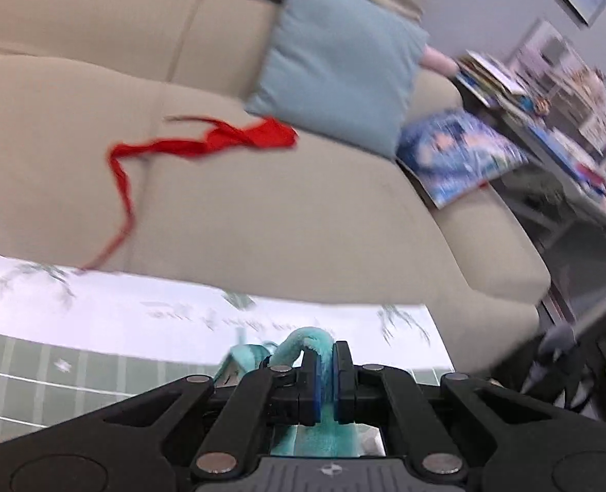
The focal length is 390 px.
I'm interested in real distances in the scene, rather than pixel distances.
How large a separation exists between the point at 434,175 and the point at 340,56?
1.277 feet

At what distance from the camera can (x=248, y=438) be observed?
66 millimetres

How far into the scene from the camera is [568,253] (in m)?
1.740

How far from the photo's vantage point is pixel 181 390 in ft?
0.281

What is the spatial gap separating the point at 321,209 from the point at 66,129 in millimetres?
500

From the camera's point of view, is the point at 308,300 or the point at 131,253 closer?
the point at 131,253

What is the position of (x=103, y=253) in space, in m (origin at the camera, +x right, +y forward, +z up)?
(-0.272, 0.473, -0.009)

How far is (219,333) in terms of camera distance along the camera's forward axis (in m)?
0.457

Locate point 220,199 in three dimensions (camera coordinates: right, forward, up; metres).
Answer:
(-0.135, 0.619, 0.076)

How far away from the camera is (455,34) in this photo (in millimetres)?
1138

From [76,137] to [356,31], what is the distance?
2.272 feet

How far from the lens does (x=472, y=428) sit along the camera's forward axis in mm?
68

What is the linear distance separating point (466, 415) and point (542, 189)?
1.290 meters

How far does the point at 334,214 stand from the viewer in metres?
0.727

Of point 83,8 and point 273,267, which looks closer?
point 273,267

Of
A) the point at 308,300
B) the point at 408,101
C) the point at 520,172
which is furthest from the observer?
the point at 520,172

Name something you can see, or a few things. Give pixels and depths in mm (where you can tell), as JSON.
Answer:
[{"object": "tabletop", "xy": [20, 353], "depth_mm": 318}, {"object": "teal plush toy", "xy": [309, 343]}]

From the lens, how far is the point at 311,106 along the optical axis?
0.878 metres
